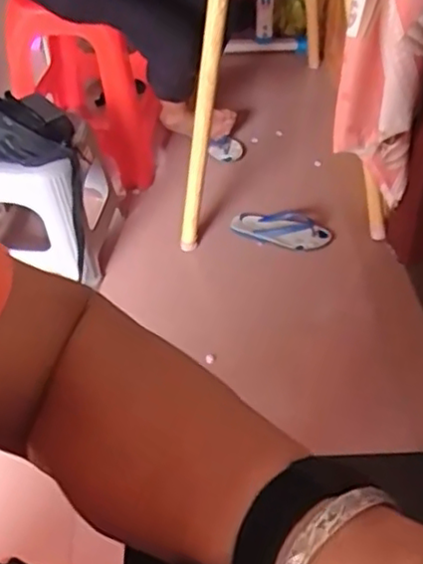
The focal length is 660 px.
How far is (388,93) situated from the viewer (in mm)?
1229

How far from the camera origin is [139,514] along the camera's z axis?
28.2 cm

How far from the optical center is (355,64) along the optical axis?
1.221 m

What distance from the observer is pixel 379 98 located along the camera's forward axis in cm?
124.6

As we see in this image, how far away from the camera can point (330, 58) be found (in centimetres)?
261.5

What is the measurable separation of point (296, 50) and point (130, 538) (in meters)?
2.190

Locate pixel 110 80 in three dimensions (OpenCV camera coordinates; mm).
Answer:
(-244, -490, 1582)

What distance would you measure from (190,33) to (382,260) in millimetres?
671

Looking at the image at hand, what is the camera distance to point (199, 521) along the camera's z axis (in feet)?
0.834

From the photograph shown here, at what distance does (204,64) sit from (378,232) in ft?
2.020

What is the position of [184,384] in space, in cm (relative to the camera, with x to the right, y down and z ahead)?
(-1.2, 4.7, 30.5)

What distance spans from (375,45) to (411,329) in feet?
1.924

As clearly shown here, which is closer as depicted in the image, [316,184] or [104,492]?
[104,492]

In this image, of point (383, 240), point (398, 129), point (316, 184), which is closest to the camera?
point (398, 129)

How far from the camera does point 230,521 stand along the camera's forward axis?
246mm

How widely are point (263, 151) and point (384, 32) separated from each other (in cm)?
80.8

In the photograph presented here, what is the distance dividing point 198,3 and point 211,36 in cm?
22.3

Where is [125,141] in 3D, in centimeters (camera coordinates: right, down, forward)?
(-22.1, -36.2, 169.1)

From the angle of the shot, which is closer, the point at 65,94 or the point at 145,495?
the point at 145,495

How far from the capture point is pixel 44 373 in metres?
0.323

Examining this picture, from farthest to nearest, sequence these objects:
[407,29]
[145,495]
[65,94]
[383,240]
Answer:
[65,94]
[383,240]
[407,29]
[145,495]

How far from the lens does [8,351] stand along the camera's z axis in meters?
0.322

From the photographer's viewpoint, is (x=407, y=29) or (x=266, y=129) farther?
(x=266, y=129)
